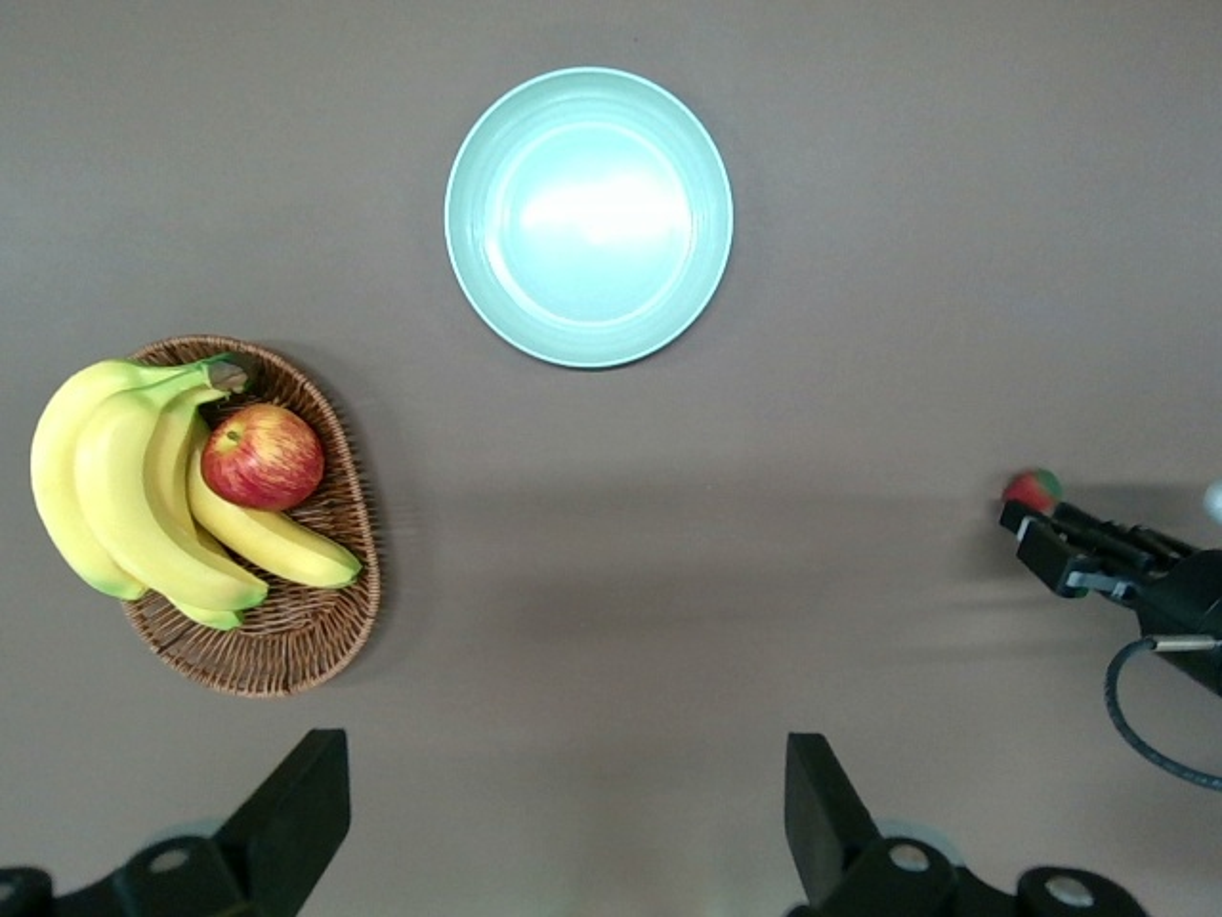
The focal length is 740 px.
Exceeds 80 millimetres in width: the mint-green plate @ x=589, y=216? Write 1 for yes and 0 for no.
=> 1
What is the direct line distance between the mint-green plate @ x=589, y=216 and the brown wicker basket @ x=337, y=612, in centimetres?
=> That's roughly 35.3 centimetres.
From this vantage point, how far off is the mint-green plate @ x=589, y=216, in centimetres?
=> It's roughly 52.0 centimetres from the lens.
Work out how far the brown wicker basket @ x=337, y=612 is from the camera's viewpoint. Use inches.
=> Roughly 22.5 inches.
